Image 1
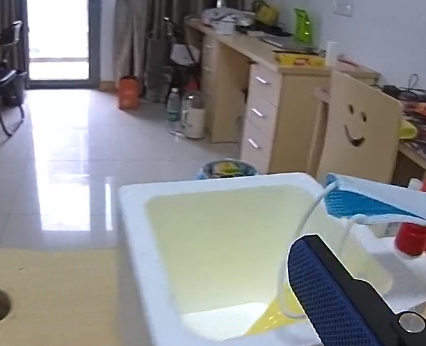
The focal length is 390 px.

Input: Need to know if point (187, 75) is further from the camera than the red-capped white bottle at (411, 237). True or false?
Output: True
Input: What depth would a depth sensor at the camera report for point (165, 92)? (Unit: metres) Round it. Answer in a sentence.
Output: The depth is 3.2 meters.
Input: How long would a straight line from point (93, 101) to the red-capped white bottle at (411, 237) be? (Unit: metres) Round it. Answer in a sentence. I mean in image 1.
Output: That's roughly 3.3 meters.
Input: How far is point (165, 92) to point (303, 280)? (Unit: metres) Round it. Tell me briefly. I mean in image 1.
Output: Looks like 3.2 meters.
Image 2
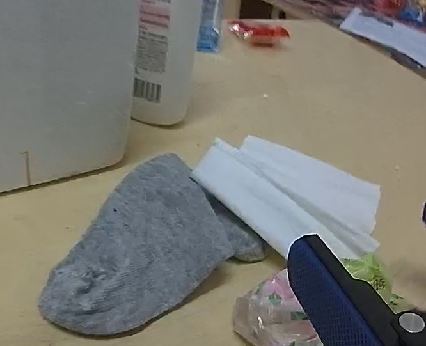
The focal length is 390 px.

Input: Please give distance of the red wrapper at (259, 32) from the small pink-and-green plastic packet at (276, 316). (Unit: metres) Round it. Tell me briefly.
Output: Estimated: 0.4 meters.
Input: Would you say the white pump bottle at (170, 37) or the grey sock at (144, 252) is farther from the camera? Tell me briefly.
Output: The white pump bottle, I'd say.
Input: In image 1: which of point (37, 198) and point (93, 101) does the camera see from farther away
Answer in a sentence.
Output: It's point (93, 101).
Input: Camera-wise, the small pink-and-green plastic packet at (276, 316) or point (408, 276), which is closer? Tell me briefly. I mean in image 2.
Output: Going with the small pink-and-green plastic packet at (276, 316).
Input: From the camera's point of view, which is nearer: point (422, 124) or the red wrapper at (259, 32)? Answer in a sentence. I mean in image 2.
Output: Point (422, 124) is nearer.
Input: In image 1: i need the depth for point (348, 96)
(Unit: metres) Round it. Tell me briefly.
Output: Roughly 1.1 meters.
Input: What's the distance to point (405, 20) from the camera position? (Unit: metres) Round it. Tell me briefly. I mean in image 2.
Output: Maybe 0.9 meters.
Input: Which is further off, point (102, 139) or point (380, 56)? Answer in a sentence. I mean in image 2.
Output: The more distant is point (380, 56).
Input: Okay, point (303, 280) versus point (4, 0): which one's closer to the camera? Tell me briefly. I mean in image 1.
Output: Closer: point (303, 280)
